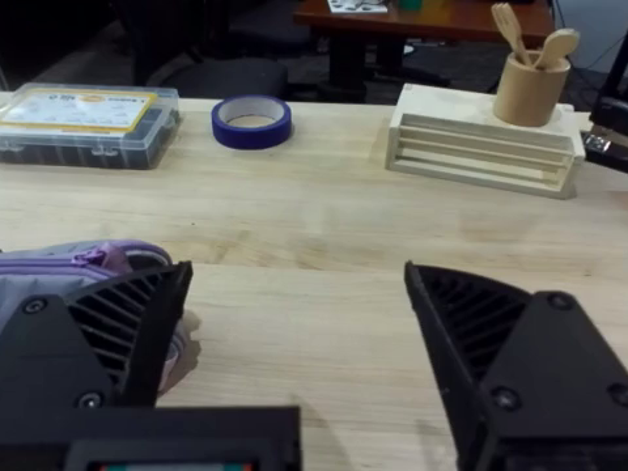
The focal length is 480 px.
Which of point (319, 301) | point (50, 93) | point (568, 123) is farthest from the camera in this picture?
point (50, 93)

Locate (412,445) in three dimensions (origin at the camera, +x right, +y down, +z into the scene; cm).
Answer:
(5.9, 12.6, 29.2)

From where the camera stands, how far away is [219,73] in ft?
5.79

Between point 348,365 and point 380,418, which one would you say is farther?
point 348,365

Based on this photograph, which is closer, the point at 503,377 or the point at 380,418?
the point at 503,377

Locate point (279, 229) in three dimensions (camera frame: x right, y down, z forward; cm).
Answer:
(-3.2, -0.5, 43.9)

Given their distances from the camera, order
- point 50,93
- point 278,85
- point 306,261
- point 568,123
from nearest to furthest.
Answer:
point 306,261 < point 568,123 < point 50,93 < point 278,85

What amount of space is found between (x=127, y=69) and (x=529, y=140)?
8.941 feet

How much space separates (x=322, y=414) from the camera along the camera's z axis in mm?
305

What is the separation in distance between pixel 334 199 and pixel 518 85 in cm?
20.9

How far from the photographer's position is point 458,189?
1.630 ft

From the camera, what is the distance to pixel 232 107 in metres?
0.59

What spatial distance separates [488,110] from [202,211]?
31.8 centimetres

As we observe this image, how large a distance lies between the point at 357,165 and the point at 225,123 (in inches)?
6.19

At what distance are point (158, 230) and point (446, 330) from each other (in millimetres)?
344

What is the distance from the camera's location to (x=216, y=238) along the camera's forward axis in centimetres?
42.6

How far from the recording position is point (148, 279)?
0.16 m

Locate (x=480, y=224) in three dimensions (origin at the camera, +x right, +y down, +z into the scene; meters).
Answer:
(0.155, -0.011, 0.455)

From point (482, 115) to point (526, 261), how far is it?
17.0 centimetres

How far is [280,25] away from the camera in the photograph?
1.95 m

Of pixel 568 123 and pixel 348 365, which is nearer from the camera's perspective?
pixel 348 365

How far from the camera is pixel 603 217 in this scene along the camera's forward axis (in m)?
0.47

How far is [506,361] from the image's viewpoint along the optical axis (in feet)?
0.39
